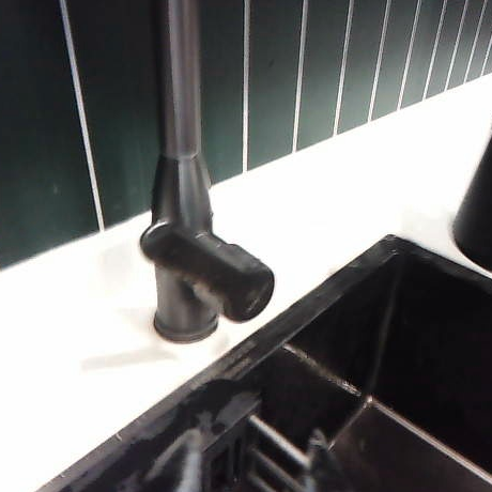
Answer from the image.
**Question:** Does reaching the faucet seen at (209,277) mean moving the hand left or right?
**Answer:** left

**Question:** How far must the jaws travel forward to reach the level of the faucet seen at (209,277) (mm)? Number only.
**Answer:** 154

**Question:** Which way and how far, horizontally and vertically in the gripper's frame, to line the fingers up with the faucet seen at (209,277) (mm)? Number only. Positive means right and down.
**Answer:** (-42, 55)

